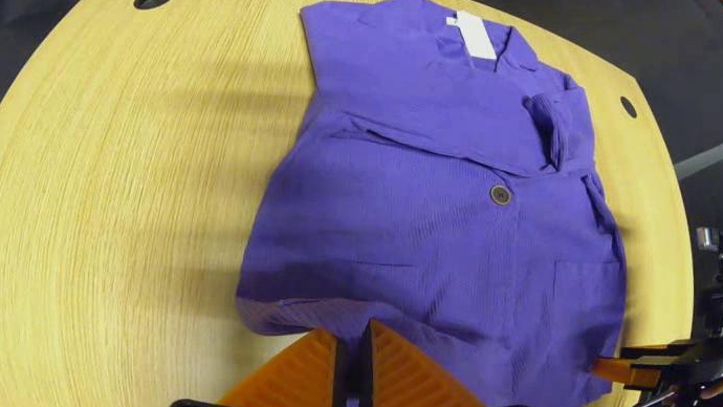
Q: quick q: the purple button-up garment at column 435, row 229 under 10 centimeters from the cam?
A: no
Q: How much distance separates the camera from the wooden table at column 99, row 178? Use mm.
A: approximately 236 millimeters
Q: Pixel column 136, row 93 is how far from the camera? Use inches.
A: approximately 10.7 inches
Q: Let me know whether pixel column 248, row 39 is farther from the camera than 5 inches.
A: yes
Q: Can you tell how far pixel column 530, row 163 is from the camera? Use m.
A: approximately 0.333 meters
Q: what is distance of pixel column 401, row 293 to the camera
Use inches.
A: approximately 10.2 inches
